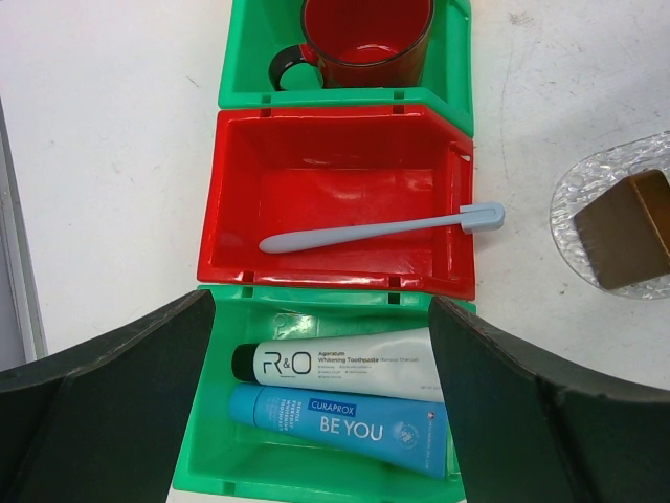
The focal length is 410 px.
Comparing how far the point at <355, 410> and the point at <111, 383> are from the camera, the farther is the point at <355, 410>.
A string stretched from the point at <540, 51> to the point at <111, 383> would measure 394 millimeters.
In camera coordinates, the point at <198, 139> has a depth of 371 millimeters.
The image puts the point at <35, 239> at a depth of 375 millimeters.
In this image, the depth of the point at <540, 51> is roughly 343 millimeters.
